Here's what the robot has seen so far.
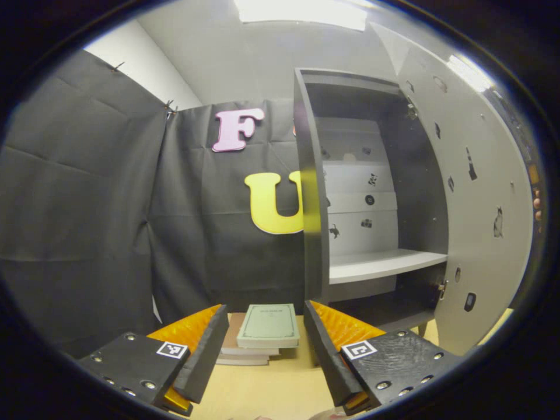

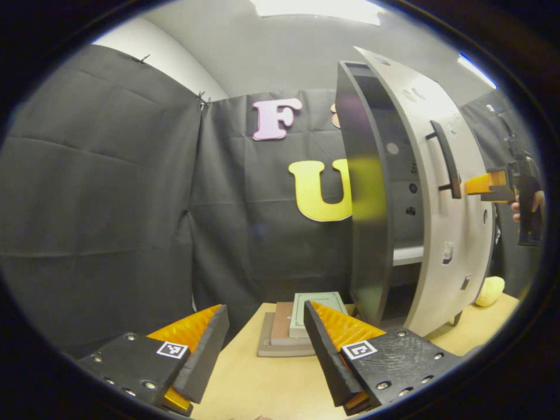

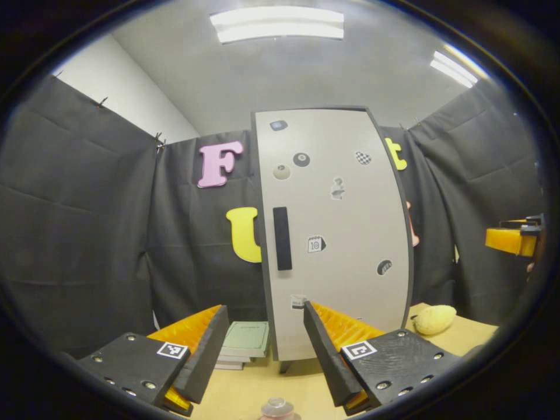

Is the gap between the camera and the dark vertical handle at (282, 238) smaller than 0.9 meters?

yep

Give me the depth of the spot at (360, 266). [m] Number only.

0.412

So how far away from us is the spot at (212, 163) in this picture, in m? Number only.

1.120

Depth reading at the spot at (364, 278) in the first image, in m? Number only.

0.372

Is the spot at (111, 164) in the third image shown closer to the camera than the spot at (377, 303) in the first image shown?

nope

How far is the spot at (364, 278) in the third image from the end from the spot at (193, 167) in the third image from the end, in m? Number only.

0.977

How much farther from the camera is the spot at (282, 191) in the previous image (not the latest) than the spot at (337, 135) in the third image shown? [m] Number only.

0.415

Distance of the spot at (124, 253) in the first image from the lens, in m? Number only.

0.618

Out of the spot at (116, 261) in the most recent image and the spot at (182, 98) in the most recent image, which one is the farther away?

spot at (182, 98) in the most recent image

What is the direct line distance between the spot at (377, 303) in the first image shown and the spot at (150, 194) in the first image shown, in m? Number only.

1.234

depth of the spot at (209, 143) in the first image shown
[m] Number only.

0.960

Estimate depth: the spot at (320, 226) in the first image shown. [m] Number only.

0.361

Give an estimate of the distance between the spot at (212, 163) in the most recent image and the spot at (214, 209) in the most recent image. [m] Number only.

0.361

